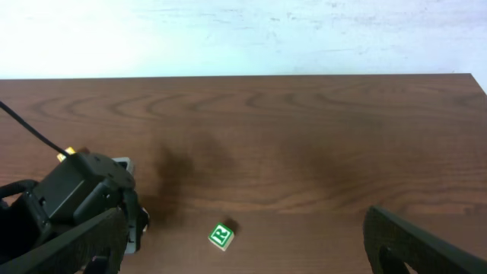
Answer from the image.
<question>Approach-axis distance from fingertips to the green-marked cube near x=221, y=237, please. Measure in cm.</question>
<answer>21.9 centimetres more.</answer>
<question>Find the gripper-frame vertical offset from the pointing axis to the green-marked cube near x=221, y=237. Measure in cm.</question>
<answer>The gripper should go 23.9 centimetres down.</answer>
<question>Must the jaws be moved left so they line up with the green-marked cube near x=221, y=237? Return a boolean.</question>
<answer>True</answer>
